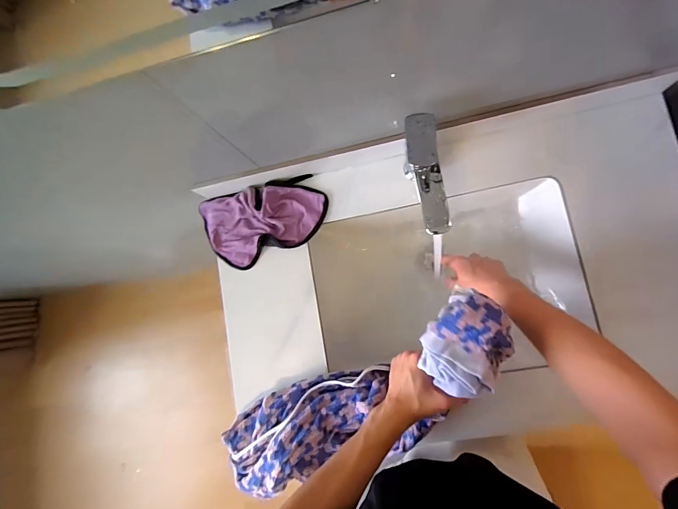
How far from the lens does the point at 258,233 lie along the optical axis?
64.1 cm

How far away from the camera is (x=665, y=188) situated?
561 millimetres

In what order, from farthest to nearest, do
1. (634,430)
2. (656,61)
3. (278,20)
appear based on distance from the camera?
(278,20) → (656,61) → (634,430)

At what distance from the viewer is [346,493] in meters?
0.413

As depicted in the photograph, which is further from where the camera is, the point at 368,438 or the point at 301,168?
the point at 301,168

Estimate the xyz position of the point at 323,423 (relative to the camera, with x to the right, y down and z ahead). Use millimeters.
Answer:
(-25, 262, 546)

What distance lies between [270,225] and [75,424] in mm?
1696

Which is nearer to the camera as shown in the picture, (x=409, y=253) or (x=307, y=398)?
(x=307, y=398)

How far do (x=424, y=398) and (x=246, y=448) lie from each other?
0.307 metres

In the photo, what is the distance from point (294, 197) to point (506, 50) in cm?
46.5

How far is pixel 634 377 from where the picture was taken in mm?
340

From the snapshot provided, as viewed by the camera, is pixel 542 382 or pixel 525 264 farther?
pixel 525 264

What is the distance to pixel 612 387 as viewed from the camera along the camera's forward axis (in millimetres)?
349

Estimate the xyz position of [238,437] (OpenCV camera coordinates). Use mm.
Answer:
(-167, 303, 586)

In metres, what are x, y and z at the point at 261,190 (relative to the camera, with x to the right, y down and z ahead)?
(-0.141, -0.118, 0.642)

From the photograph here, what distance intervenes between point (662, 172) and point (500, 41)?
1.146 ft

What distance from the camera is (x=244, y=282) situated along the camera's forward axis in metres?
0.651

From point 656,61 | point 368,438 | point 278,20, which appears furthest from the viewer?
point 278,20

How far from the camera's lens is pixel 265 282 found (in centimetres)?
65.1

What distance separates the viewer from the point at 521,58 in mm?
622

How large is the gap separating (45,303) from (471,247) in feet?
6.471

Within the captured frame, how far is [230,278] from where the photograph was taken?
649 mm

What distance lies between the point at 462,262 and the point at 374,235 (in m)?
0.177
